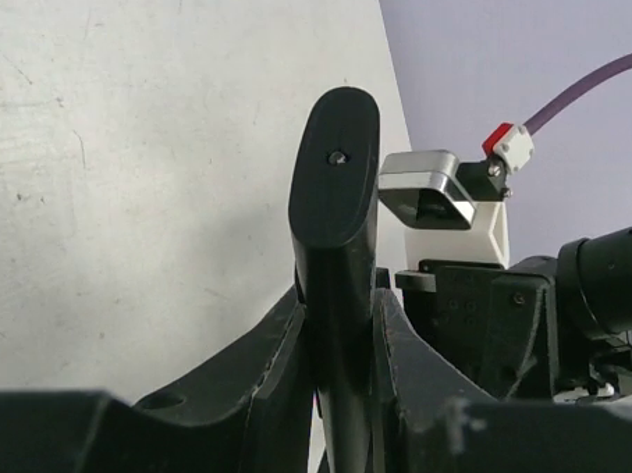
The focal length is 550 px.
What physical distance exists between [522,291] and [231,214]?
228 mm

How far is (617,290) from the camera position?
274 millimetres

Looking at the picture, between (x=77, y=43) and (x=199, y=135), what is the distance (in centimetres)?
9.8

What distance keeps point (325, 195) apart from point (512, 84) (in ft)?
2.381

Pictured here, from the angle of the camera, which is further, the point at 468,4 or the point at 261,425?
the point at 468,4

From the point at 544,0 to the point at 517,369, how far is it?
0.629 meters

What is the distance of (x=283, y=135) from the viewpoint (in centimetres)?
47.7

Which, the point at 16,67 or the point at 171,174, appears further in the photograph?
the point at 171,174

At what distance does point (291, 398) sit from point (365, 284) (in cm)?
2.5

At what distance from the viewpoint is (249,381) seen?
8.4 centimetres

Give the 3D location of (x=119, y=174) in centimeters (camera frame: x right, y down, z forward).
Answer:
(-11.0, -3.5, 31.5)

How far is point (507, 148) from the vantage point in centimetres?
25.7

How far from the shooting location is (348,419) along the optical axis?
13.2cm

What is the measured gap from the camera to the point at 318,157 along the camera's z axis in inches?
3.89

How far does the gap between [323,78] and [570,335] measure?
0.366 metres

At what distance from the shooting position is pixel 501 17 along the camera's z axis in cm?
71.9

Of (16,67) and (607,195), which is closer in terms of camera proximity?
(16,67)

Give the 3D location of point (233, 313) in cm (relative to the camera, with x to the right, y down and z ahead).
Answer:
(-5.7, 5.3, 38.5)

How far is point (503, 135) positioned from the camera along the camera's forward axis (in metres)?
0.263

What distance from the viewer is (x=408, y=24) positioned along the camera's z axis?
0.776 m

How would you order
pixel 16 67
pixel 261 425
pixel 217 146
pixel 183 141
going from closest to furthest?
pixel 261 425 → pixel 16 67 → pixel 183 141 → pixel 217 146

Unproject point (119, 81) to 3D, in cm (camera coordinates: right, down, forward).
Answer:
(-11.3, -8.9, 32.3)

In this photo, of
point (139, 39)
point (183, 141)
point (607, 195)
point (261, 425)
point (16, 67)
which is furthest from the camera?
point (607, 195)
